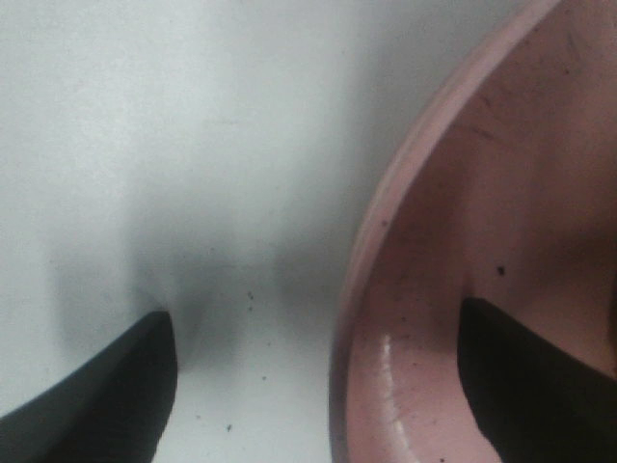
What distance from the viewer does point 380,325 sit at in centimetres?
11.7

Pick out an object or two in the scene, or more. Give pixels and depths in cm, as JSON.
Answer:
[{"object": "round pink plate", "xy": [481, 193], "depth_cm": 11.1}]

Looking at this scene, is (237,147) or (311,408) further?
(311,408)

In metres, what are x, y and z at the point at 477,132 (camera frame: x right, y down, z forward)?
(0.037, -0.018, 0.106)

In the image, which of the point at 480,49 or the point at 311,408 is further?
the point at 311,408

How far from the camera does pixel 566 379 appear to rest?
0.086 metres

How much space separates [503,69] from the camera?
10.2 centimetres

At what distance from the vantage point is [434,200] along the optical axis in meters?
0.109

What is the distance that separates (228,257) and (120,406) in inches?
1.48

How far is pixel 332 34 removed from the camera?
0.331 ft

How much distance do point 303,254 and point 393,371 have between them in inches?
1.51

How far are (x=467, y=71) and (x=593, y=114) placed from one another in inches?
1.21

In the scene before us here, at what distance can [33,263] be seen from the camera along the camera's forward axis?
107 mm

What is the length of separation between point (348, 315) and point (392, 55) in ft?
0.197

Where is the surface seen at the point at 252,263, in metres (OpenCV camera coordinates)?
(-0.013, 0.012, 0.114)

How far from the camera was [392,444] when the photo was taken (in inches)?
4.99

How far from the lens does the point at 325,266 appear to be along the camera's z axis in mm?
116
